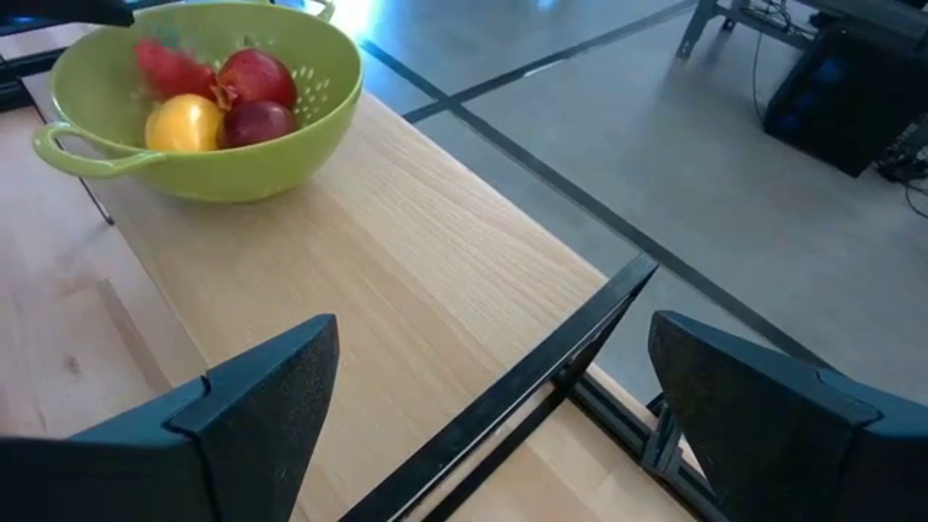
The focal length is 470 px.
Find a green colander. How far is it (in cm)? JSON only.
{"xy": [102, 99], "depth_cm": 25.0}
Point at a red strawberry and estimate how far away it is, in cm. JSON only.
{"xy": [176, 73], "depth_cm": 27.9}
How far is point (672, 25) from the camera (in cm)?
290.4
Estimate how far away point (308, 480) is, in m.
0.191
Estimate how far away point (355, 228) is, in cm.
28.1
